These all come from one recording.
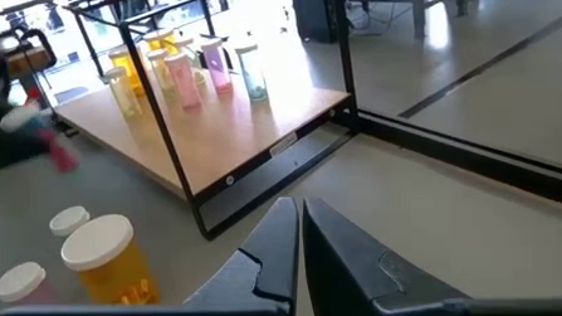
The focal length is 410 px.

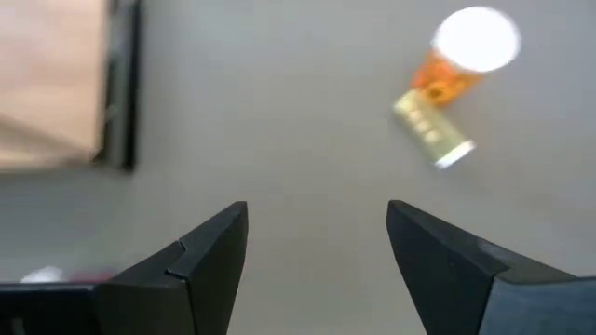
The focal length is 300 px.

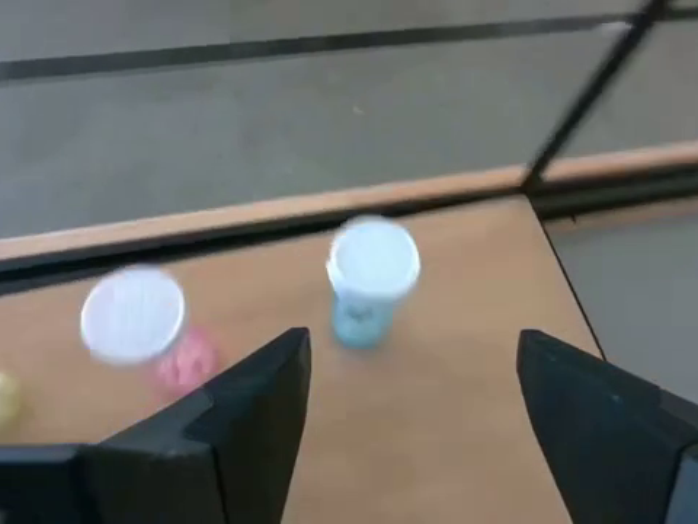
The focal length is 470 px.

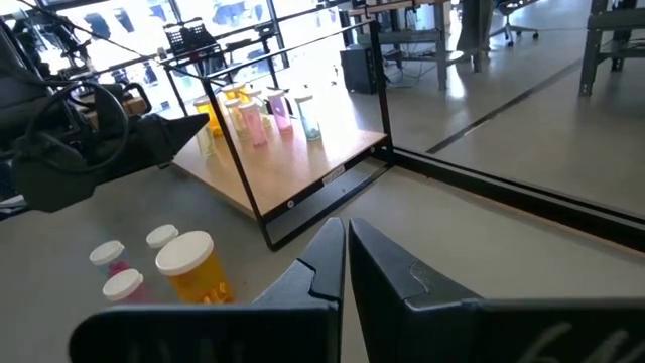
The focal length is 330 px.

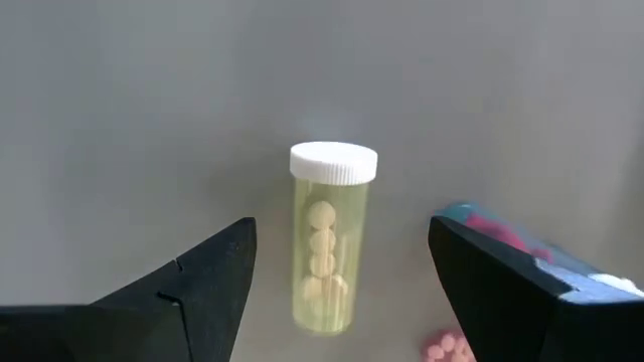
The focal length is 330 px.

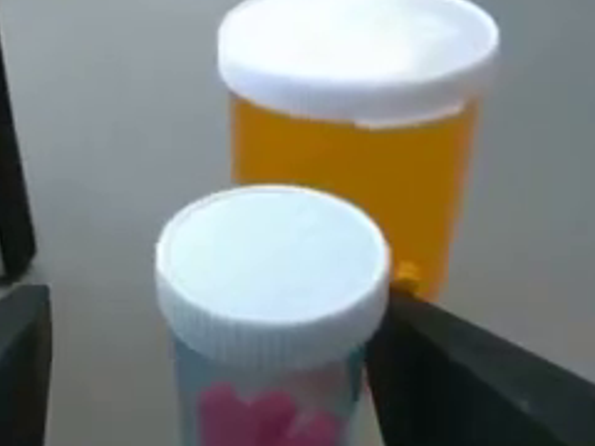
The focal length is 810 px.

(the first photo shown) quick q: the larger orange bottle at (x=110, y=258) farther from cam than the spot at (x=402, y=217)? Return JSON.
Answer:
{"value": false}
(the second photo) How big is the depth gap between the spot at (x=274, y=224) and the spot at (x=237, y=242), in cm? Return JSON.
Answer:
{"value_cm": 15.0}
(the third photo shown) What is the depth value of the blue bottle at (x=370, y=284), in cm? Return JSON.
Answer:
{"value_cm": 13.6}
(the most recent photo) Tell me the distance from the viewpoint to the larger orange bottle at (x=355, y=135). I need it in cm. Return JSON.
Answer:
{"value_cm": 12.5}
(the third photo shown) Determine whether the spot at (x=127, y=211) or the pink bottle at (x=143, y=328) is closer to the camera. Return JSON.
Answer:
{"value": "pink bottle at (x=143, y=328)"}
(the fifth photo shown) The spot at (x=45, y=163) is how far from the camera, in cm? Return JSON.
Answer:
{"value_cm": 10.3}
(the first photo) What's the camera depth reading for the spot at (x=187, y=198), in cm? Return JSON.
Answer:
{"value_cm": 32.2}
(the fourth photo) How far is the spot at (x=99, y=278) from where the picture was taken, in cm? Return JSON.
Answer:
{"value_cm": 37.2}
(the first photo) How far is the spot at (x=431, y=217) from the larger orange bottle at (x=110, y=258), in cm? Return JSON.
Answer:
{"value_cm": 22.8}
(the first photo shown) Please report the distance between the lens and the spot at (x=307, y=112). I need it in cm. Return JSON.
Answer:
{"value_cm": 40.6}
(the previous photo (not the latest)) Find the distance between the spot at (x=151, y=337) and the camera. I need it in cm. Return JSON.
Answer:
{"value_cm": 4.8}
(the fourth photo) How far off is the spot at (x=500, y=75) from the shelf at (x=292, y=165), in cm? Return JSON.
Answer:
{"value_cm": 317.3}
